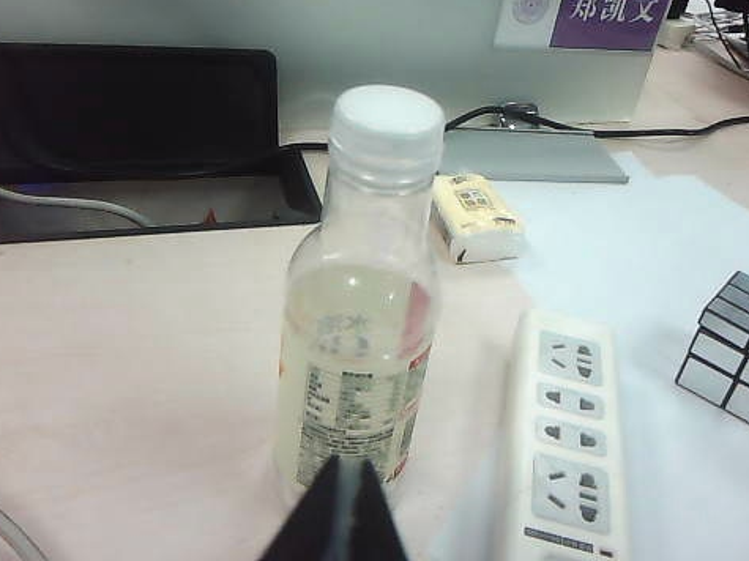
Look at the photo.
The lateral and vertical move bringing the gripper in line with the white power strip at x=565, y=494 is 73 millimeters right and 196 millimeters down.
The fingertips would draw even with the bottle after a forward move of 148 millimeters.
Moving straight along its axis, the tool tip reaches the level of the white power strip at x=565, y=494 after 149 millimeters.
